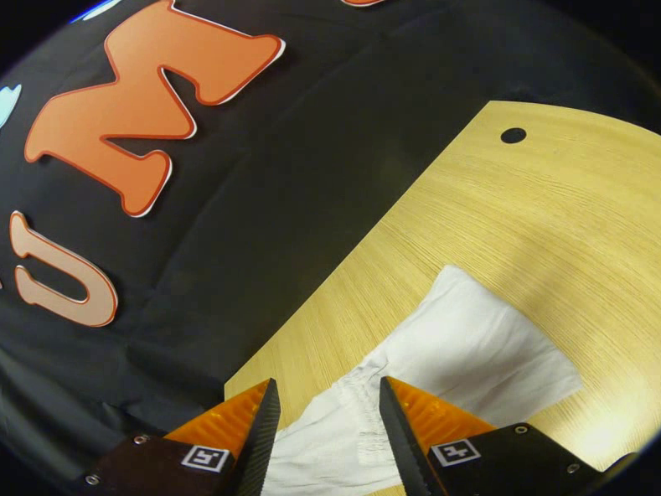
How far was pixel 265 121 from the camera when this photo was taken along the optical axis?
13.25 inches

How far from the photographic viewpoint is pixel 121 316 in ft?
1.417

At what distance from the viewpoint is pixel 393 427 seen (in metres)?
0.093

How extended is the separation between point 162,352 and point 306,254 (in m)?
0.468

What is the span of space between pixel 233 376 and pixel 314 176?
649 mm

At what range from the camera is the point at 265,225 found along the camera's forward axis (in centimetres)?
43.6

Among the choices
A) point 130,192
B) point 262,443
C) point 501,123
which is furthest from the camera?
point 501,123

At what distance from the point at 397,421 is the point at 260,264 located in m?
0.422

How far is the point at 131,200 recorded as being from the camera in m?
0.321

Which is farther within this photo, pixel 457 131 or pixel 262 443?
pixel 457 131

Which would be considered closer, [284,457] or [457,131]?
[284,457]

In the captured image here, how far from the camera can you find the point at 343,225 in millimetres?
495

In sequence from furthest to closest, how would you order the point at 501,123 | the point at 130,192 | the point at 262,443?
the point at 501,123 → the point at 130,192 → the point at 262,443

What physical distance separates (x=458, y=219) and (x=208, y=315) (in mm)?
518

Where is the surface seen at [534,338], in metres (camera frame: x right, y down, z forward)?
(0.199, 0.093, 0.190)

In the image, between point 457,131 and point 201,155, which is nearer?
point 201,155

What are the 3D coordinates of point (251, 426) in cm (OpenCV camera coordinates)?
(-3.1, 8.1, 8.2)

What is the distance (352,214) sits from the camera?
1.595 feet

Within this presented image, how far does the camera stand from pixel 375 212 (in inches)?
20.06

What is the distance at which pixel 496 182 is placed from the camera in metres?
0.356

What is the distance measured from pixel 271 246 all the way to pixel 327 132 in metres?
0.239

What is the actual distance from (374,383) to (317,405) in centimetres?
12.4

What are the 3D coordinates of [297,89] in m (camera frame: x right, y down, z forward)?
(-0.044, -0.262, 0.322)
